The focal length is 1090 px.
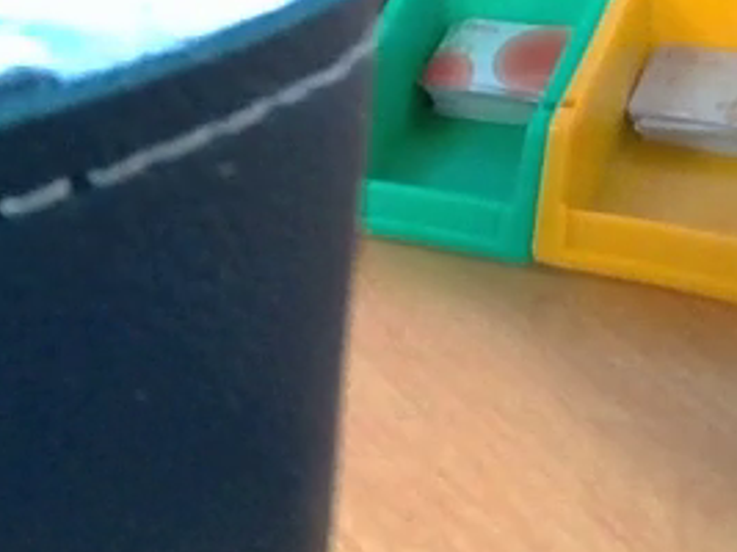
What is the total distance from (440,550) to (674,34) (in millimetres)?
318

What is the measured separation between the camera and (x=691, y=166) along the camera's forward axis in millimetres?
608

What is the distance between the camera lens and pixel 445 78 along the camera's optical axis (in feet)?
2.144

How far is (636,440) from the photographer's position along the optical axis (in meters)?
0.514

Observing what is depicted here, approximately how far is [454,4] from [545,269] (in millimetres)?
186

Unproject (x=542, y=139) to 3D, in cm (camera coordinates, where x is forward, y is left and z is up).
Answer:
(54.1, -8.0, 6.5)

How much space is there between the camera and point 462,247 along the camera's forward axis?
57.5cm

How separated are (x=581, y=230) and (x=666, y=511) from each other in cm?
13.5

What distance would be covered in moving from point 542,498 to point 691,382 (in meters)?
0.088

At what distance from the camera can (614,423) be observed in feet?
1.715

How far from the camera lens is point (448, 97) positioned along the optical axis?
2.159 feet

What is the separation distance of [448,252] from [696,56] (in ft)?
0.558

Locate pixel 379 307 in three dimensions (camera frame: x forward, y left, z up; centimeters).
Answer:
(59.4, -0.4, -1.7)

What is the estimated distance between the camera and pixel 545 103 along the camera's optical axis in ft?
1.805

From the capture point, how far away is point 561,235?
547mm

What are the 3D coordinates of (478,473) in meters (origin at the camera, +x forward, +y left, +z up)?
(0.518, -0.049, -0.091)

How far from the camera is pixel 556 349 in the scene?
21.84 inches
